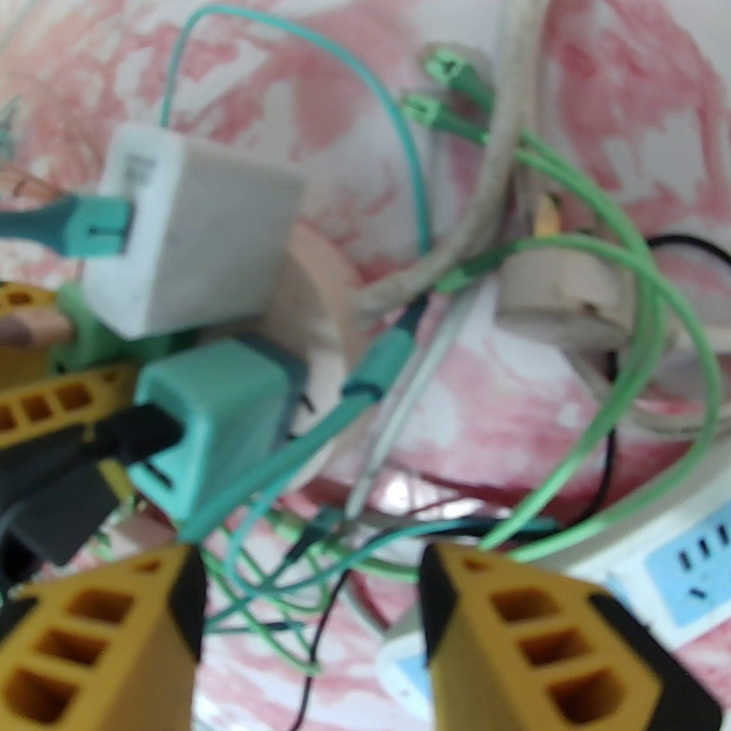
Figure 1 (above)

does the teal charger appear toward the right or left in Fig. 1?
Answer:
Left
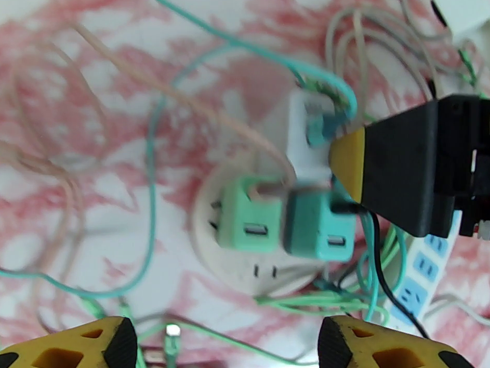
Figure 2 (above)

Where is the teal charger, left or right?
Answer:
Right
